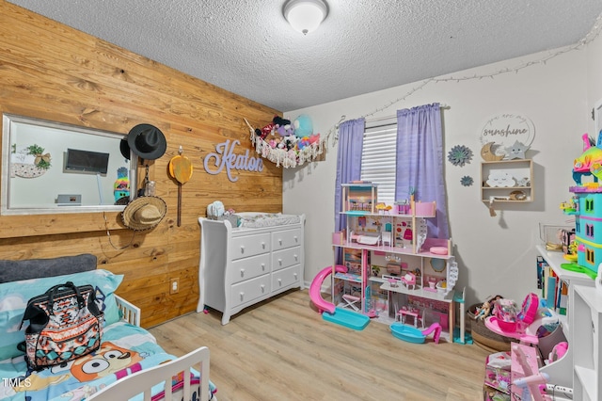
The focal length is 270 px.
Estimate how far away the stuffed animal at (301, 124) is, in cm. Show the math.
Opposite edges: (303, 114), (303, 137)
Physical span ≈ 31.1 cm
Span in the image = 137 - 114 = 23 px
Depth = focal length * physical span / span in the image = 270 * 31.1 / 23 = 365.1 cm
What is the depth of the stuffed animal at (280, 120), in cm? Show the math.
Opposite edges: (272, 119), (290, 123)
Physical span ≈ 25.5 cm
Span in the image = sqrt((290 - 272)^2 + (123 - 119)^2) = 18 px
Depth = focal length * physical span / span in the image = 270 * 25.5 / 18 = 382.5 cm
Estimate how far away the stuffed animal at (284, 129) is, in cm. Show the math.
Opposite edges: (276, 132), (293, 128)
Physical span ≈ 23.6 cm
Span in the image = sqrt((293 - 276)^2 + (132 - 128)^2) = 17 px
Depth = focal length * physical span / span in the image = 270 * 23.6 / 17 = 374.8 cm
